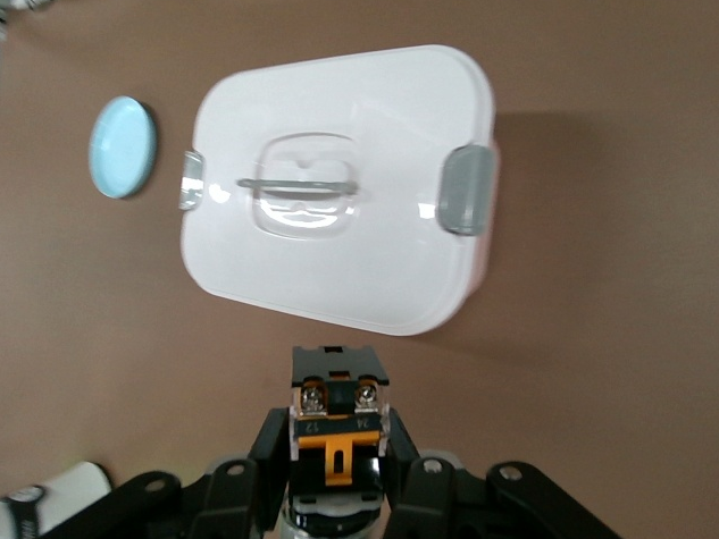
Q: What's the depth of the surface at (440, 67) in this frame (cm)? Reply in plain English.
A: The surface at (440, 67) sits 34.1 cm from the camera.
Q: If I'm looking through this camera, how far away is the surface at (86, 186) (cm)? Reply in plain English.
A: The range from the camera to the surface at (86, 186) is 89.3 cm.
Q: If I'm looking through this camera, how far away is the surface at (552, 239) (cm)? Reply in plain English.
A: Relative to the camera, the surface at (552, 239) sits at a depth of 43.5 cm.
Q: the camera and the surface at (558, 420) more than 20 cm apart? Reply YES or NO.
A: YES
Q: What is the direct line distance between the surface at (86, 186) and the surface at (440, 67) (cm)? Reply in plain English.
A: The surface at (440, 67) lies at a distance from the surface at (86, 186) of about 82.8 cm.
Q: Range to the surface at (138, 91) (cm)? Reply in plain English.
A: Looking through the camera, the surface at (138, 91) is about 81.3 cm away.
Q: Compare the depth of the surface at (156, 438) and the surface at (245, 267). Which is farther? Reply in plain English.
A: Ranking the surface at (156, 438) and the surface at (245, 267) by depth, the farther comes out as the surface at (156, 438).
